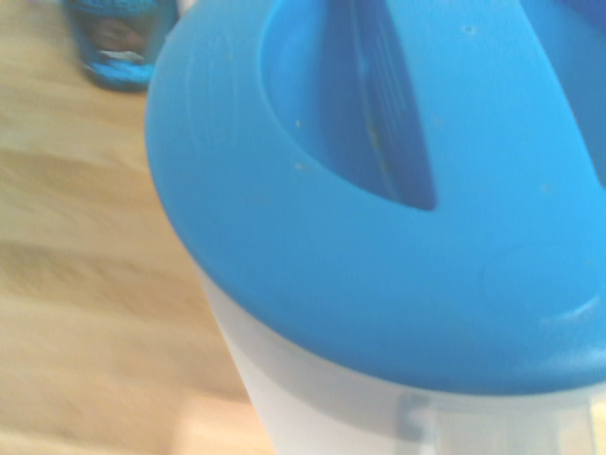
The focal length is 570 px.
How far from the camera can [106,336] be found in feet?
1.463

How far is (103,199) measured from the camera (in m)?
0.524

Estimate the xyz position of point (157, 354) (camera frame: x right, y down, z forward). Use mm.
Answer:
(-112, 102, 441)

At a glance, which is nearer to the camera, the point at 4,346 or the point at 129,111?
the point at 4,346

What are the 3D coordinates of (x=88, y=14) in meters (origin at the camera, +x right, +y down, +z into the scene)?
(-0.201, -0.194, 0.541)

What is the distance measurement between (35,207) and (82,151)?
0.241ft

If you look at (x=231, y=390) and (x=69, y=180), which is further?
(x=69, y=180)

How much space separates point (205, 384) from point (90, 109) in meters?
0.316

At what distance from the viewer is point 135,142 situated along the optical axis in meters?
0.565

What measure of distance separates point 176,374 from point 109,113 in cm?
28.9

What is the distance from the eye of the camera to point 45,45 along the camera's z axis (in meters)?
0.634

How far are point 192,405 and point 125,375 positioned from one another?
0.182ft

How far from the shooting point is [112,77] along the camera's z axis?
23.41 inches

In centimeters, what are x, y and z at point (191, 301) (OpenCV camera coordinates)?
(-9.2, 6.5, 47.0)

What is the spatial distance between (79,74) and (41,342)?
306 mm

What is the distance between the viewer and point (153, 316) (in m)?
0.460

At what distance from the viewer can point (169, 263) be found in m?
0.490

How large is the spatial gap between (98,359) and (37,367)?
0.142ft

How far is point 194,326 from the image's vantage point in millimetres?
458

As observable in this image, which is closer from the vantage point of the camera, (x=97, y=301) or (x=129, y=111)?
(x=97, y=301)

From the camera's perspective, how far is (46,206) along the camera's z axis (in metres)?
0.514
